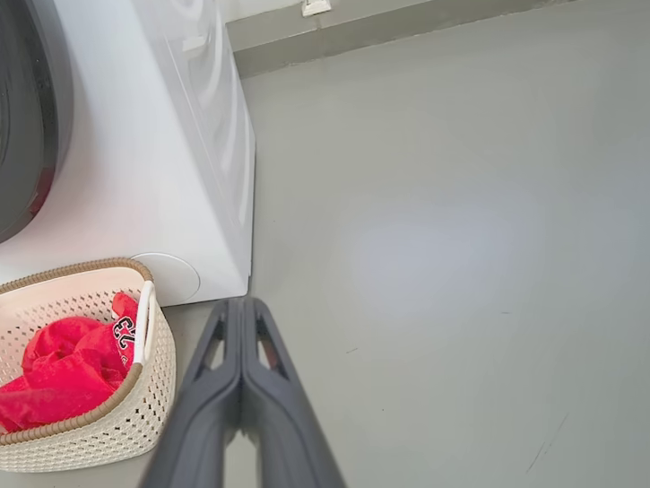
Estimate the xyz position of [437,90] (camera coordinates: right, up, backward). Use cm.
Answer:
(19.5, 27.7, -85.3)

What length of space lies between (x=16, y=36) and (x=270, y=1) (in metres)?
0.971

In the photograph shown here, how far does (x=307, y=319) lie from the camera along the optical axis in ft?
1.756

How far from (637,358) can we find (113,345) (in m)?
0.501

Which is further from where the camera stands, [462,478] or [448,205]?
[448,205]

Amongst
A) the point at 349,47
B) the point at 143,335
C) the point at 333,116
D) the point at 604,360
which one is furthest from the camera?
the point at 349,47

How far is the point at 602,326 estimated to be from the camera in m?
0.481

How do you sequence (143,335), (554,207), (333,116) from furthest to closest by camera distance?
(333,116), (554,207), (143,335)

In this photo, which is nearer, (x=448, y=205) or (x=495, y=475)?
(x=495, y=475)

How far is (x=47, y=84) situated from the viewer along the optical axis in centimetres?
30.4

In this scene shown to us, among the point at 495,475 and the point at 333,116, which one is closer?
the point at 495,475

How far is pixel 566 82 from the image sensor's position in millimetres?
790

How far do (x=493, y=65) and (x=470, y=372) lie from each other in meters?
0.635

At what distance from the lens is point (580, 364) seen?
0.457 metres

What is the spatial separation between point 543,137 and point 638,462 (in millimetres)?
450

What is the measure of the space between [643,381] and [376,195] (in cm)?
36.4

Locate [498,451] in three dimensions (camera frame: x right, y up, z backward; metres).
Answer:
(0.142, -0.176, -0.409)

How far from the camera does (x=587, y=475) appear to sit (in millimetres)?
388

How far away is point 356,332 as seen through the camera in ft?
1.686

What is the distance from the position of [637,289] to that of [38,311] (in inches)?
26.62

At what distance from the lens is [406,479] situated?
400mm

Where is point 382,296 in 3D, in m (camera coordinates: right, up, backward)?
(0.063, -0.063, -0.544)

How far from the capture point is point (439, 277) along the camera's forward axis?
55.3cm
